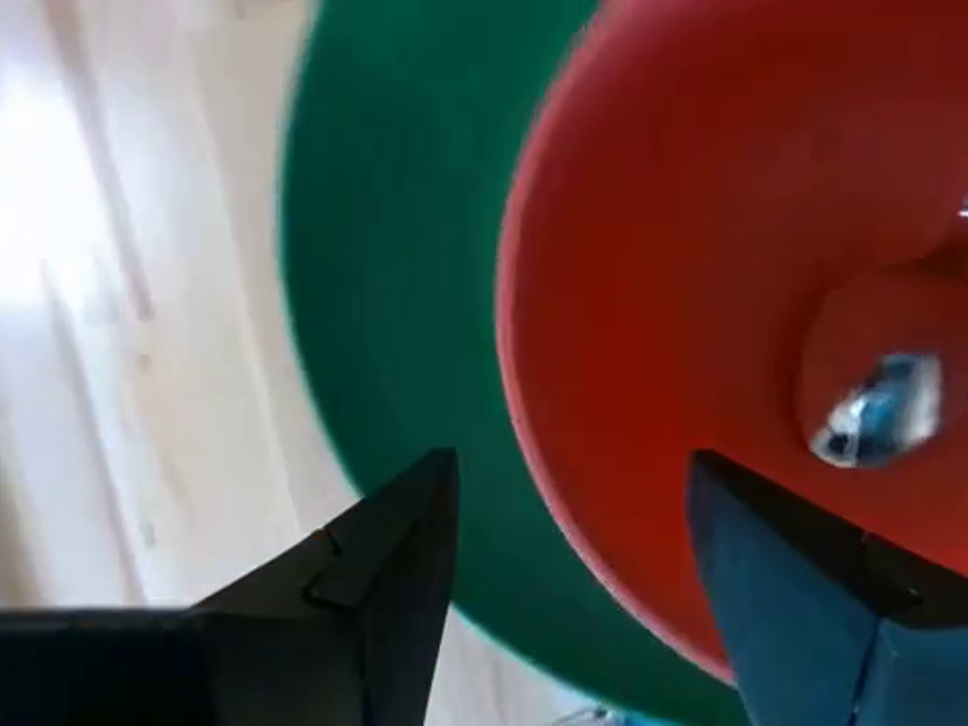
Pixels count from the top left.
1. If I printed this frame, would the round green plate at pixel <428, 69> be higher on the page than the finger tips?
Yes
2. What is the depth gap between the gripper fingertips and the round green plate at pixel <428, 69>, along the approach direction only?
4.2 inches
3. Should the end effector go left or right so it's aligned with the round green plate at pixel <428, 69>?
Left
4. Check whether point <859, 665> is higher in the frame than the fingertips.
No
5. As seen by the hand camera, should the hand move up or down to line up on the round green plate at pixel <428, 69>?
Up
